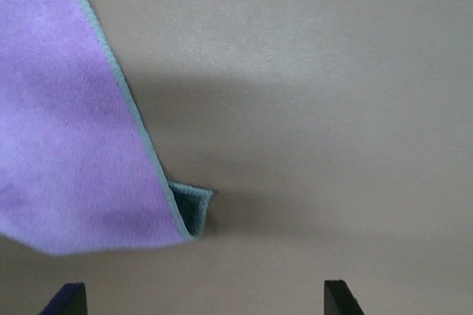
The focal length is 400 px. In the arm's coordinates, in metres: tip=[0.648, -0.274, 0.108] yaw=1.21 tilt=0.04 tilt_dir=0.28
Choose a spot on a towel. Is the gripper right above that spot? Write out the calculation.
Towel: pixel (24, 140)
Where the gripper would land: (212, 202)
Gap right in the image: about -0.122 m
Gap up in the image: about 0.045 m
Image right, in the arm's axes = (cos(yaw), sin(yaw)) = (cos(1.21), sin(1.21)) = (0.353, 0.936)
Image up, in the arm's axes = (-sin(yaw), cos(yaw)) = (-0.936, 0.353)
Move = gap right * image right + gap up * image up = -0.122 * (0.353, 0.936) + 0.045 * (-0.936, 0.353) = (-0.085, -0.098) m
Target = tip + move = (0.648, -0.274) + (-0.085, -0.098) = (0.563, -0.372) m
Distance to move = sqrt((-0.085)^2 + (-0.098)^2) = 0.130 m
Lined up (within 0.02 m)? 0.130 >= 0.02, so no
